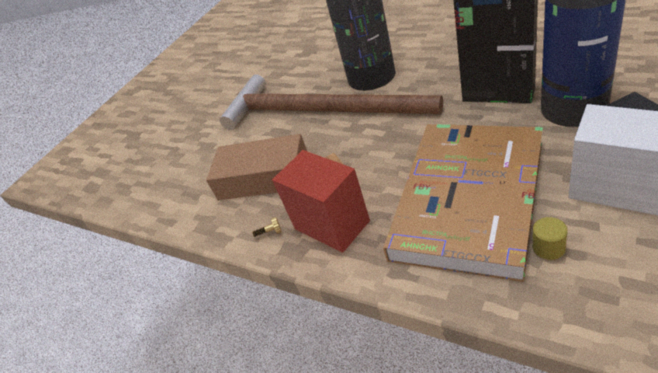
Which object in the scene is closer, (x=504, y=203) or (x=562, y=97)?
(x=504, y=203)

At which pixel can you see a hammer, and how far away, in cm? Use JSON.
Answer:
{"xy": [325, 102], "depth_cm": 72.7}

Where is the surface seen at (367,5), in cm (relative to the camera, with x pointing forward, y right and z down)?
(66.9, 5.1, -24.2)

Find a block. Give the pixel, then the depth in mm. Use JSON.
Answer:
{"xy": [323, 199], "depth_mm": 496}

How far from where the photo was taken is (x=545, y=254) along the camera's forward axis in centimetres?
47.4

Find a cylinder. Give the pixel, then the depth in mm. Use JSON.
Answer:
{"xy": [549, 238], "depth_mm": 460}

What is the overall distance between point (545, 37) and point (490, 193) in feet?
0.617

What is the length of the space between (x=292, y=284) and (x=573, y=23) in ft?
1.304

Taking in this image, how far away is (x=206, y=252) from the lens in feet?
1.979

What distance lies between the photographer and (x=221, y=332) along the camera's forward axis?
51.06 inches

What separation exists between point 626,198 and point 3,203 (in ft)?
7.197

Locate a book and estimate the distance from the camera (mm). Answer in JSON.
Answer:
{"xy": [469, 201], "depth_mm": 523}

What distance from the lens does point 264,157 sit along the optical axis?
0.641 metres

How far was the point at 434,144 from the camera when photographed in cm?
60.0

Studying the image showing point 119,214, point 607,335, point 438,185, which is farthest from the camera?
point 119,214

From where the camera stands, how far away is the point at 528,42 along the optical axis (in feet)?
1.921

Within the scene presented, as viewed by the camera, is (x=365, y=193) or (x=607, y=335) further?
(x=365, y=193)

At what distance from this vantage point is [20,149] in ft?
7.488

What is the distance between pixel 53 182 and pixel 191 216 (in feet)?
0.984

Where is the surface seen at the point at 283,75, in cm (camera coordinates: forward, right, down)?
(85.4, -7.7, -18.8)

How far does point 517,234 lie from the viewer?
48.0cm
